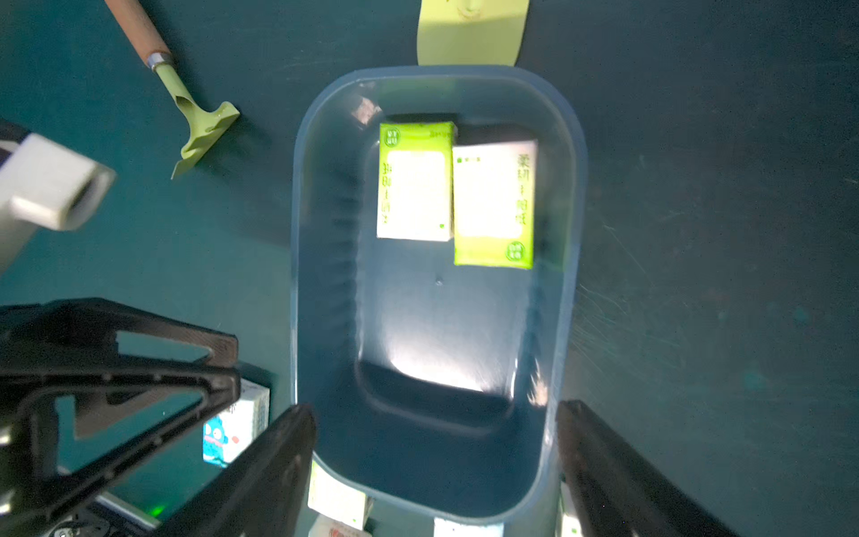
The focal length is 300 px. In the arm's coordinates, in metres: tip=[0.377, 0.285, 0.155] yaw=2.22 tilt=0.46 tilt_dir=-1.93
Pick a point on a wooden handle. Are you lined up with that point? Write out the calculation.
Wooden handle: at (140, 30)
Where the gripper would land: (477, 311)
Error right in the image ≈ -0.285 m
Error up in the image ≈ 0.211 m
Image right, in the arm's axes = (cos(yaw), sin(yaw)) = (cos(2.22), sin(2.22)) = (-0.605, 0.797)
Image up, in the arm's axes = (-sin(yaw), cos(yaw)) = (-0.797, -0.605)
Move = error right × image right + error up × image up = -0.285 × (-0.605, 0.797) + 0.211 × (-0.797, -0.605) = (0.004, -0.355) m
Target = tip + move = (0.377, 0.285) + (0.004, -0.355) = (0.381, -0.070) m
Distance to move = √(0.004² + (-0.355)²) = 0.355 m
Lined up (within 0.02 m)? 0.355 ≥ 0.02, so no
